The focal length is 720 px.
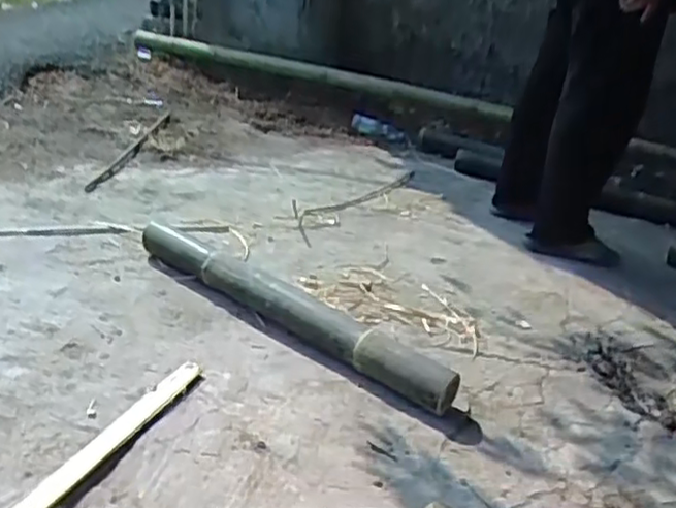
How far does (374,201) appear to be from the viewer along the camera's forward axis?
262.9 cm

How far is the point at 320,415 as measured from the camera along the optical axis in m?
1.325

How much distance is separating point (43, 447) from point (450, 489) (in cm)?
66.2

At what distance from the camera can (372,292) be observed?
184.7cm

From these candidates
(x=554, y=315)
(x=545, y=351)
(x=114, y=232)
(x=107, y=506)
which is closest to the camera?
(x=107, y=506)

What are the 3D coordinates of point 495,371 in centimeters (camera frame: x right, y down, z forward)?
(33.6, 25.0, 154.1)

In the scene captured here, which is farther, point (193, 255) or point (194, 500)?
point (193, 255)

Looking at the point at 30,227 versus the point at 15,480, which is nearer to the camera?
the point at 15,480

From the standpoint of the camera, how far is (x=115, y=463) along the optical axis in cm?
113.6

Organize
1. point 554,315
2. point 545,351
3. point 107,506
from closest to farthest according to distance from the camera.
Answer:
point 107,506
point 545,351
point 554,315

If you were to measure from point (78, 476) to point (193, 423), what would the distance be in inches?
8.17

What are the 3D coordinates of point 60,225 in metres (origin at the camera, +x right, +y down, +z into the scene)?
(-0.810, -0.083, 2.111)

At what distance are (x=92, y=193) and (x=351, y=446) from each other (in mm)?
1555

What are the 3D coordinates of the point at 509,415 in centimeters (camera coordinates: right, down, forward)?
(33.2, 31.3, 140.1)

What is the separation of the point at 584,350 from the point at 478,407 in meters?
0.393

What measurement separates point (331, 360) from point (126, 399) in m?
0.431

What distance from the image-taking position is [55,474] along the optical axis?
111.8 cm

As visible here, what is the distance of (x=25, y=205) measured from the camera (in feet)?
7.336

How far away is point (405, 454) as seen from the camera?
1.246 meters

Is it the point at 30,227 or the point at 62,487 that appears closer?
the point at 62,487

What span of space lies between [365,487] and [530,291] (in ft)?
3.115

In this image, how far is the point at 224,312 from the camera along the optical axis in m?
1.672

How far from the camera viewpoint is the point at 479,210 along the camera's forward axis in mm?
2846
